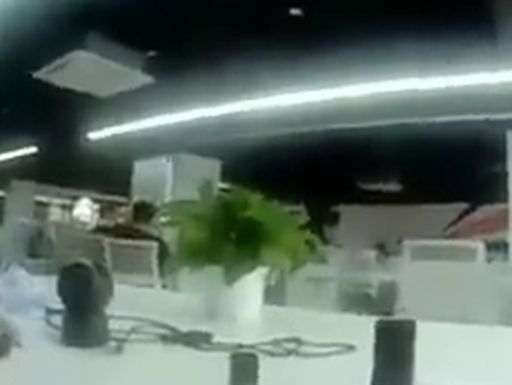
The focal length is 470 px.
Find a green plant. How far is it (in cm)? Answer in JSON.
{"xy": [234, 230], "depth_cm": 102.4}
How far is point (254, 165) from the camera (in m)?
5.371
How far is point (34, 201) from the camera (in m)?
4.914
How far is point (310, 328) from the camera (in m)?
1.006
